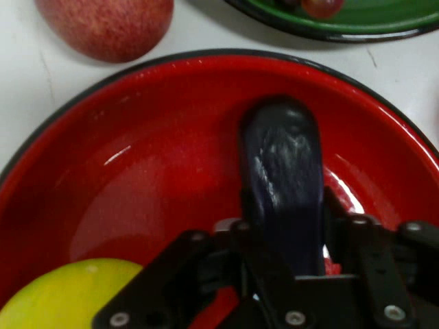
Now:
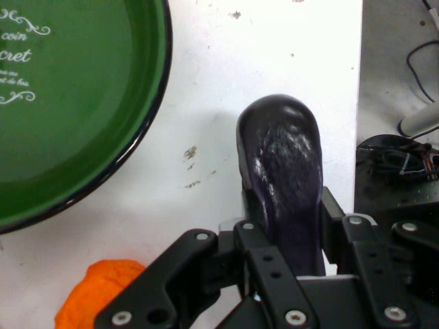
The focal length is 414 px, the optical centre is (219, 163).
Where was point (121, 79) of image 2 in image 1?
out of view
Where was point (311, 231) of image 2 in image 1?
moved
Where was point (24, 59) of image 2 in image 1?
out of view
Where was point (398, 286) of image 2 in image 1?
on the gripper
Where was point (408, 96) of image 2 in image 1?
out of view
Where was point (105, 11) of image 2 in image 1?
out of view
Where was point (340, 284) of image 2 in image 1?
on the gripper
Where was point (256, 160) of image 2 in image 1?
moved
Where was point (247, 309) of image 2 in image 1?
on the gripper
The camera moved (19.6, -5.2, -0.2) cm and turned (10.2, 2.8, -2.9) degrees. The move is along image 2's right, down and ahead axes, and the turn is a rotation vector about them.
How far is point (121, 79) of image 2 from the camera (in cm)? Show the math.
In image 1: out of view, so can't triangulate
Depth by eye ≈ 25.5 cm
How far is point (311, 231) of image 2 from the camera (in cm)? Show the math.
In image 1: it moved, so can't triangulate
Depth by eye ≈ 17.8 cm
